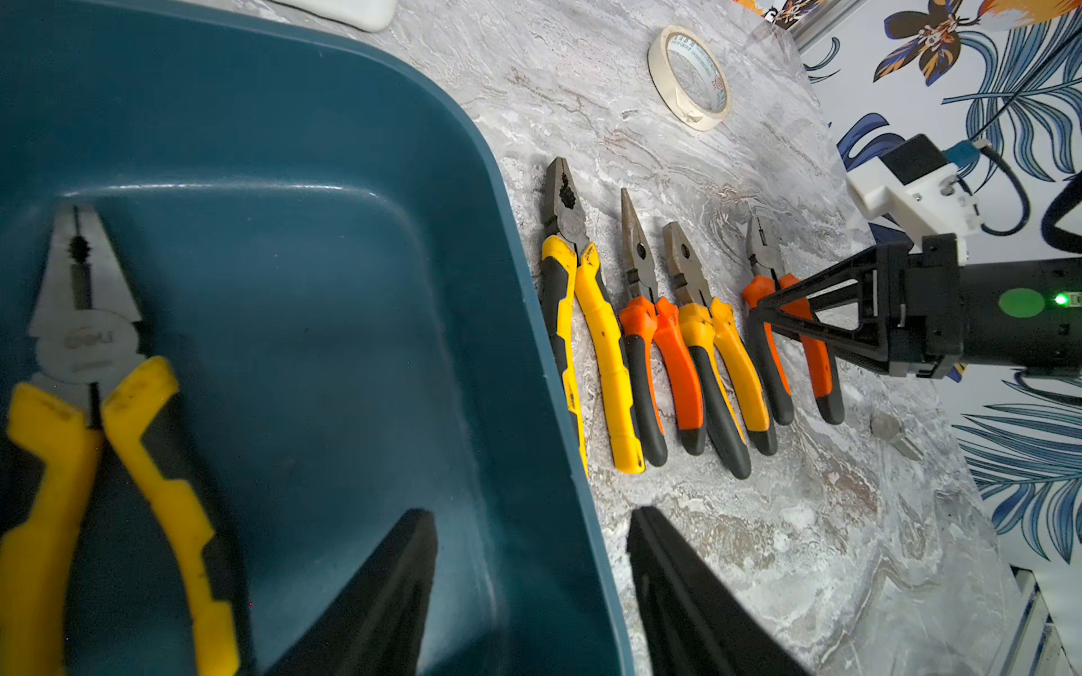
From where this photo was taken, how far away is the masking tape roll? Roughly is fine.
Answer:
0.36 m
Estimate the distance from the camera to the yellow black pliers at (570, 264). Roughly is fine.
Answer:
0.21 m
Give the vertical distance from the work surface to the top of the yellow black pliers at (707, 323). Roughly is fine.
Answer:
0.02 m
